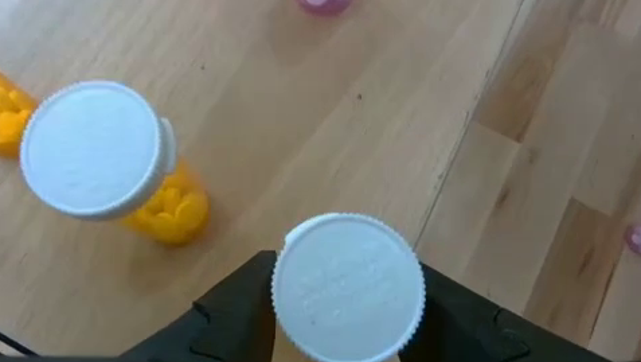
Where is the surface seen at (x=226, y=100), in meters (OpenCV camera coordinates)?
(-0.033, -0.028, 0.153)

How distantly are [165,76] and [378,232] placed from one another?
0.11 metres

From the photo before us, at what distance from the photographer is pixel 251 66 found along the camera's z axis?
0.16 meters

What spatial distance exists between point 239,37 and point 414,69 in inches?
2.53

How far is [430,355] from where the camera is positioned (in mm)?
80

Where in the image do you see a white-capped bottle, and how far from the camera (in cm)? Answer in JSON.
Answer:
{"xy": [347, 287], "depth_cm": 7.1}

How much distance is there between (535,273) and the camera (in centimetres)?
29.2

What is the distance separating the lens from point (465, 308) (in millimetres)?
75

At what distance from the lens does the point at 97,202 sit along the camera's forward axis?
0.08 m

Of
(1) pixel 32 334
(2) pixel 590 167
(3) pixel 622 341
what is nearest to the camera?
(1) pixel 32 334

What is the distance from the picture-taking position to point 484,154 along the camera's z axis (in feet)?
1.03

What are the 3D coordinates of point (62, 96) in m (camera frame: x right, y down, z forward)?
(-0.049, -0.016, 0.081)

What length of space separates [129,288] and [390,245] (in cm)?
9.5

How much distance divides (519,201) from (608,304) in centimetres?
8.7

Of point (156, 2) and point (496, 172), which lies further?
point (496, 172)

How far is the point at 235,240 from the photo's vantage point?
0.460 ft

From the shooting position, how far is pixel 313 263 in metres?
0.07

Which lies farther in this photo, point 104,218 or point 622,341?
point 622,341
